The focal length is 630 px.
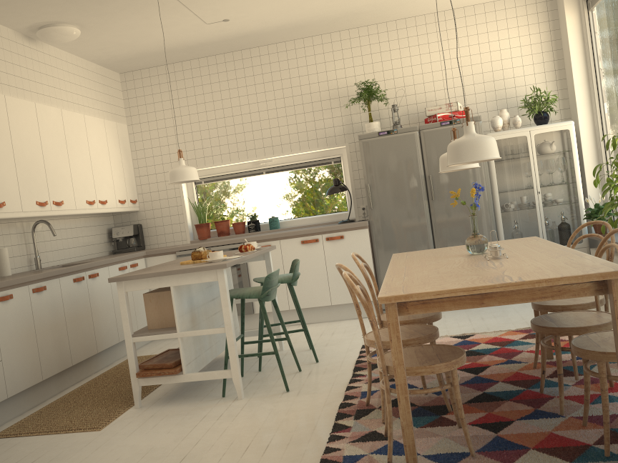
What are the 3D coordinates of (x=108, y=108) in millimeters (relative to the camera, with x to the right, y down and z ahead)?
(-2098, -1282, 6583)

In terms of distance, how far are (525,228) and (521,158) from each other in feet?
2.13

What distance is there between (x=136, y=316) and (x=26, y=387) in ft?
5.96

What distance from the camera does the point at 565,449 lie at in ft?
8.55

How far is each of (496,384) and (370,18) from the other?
13.3ft

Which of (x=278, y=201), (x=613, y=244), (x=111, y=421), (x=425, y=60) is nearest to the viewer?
(x=613, y=244)

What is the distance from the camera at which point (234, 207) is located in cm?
702

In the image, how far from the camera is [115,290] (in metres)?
5.73

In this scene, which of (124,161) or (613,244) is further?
(124,161)

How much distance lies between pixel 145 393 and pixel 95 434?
0.76m

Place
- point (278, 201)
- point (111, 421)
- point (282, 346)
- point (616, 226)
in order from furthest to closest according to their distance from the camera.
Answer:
point (278, 201)
point (282, 346)
point (616, 226)
point (111, 421)

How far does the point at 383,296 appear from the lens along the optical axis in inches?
94.6

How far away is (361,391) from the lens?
3.73 meters

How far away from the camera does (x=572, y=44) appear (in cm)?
597

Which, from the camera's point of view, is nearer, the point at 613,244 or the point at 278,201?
the point at 613,244

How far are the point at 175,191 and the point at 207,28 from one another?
6.19ft

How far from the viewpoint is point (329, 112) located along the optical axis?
21.7ft

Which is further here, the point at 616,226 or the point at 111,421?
the point at 616,226

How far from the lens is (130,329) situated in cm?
405

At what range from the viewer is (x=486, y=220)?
19.4ft

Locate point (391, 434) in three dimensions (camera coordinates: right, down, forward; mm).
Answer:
(348, 859, 2686)

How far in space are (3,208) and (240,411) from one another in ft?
7.99

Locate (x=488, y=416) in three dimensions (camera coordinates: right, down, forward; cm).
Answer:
(87, 89, 309)
